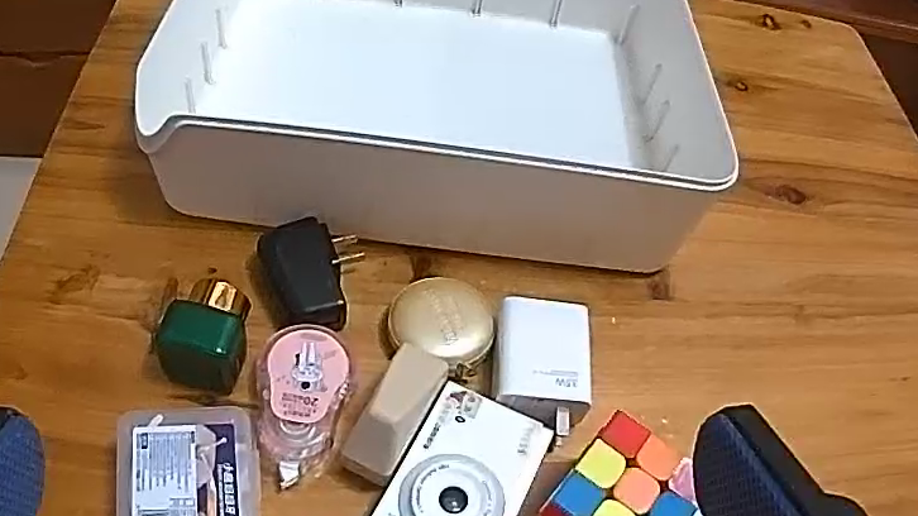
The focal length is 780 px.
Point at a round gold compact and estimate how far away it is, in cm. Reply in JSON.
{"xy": [439, 313], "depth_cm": 37.2}
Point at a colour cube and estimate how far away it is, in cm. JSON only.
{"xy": [622, 506], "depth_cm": 27.3}
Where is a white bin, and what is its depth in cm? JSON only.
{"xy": [383, 67], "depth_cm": 51.8}
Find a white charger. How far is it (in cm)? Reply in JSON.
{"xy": [545, 335], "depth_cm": 35.6}
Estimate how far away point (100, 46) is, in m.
0.521
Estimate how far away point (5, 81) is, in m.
1.157
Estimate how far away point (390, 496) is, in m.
0.307
